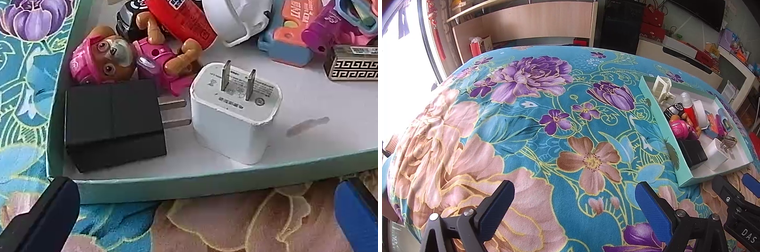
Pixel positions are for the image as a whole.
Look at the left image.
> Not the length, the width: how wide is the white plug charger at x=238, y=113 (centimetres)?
3.9 centimetres
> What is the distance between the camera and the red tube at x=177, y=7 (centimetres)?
19.8 centimetres
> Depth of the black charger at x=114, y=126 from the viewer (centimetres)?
15.4 centimetres
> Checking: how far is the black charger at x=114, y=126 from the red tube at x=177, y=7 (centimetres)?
8.7 centimetres
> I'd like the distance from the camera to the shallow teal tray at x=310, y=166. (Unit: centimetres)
14.3 centimetres
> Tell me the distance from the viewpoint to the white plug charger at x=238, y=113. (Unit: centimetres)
14.3 centimetres
